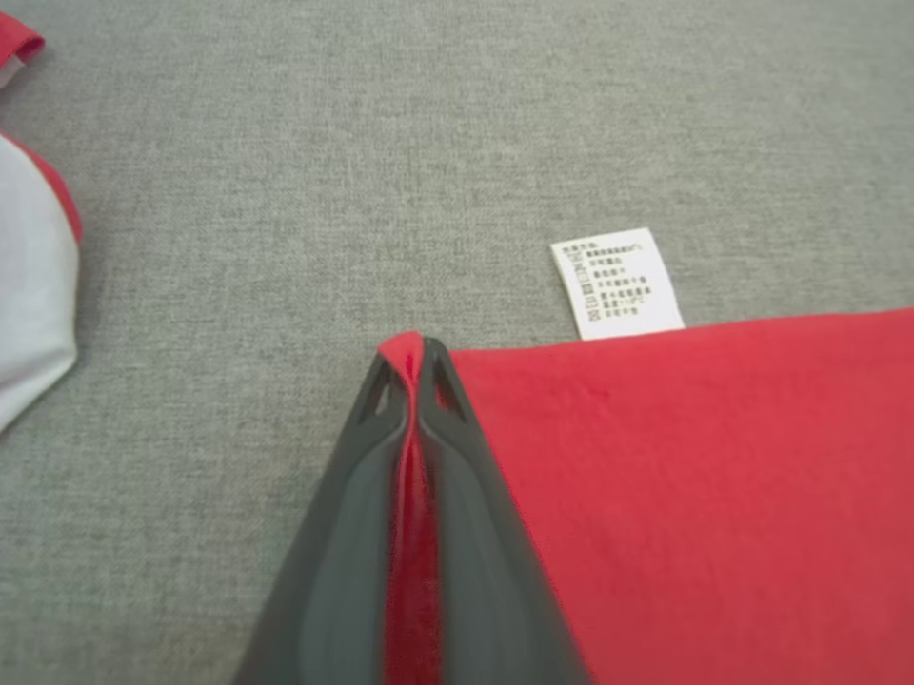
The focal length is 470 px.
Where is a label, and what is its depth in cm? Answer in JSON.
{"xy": [617, 283], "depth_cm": 11.5}
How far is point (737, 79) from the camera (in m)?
0.141
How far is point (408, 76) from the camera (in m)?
0.141
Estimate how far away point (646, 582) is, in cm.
9.0
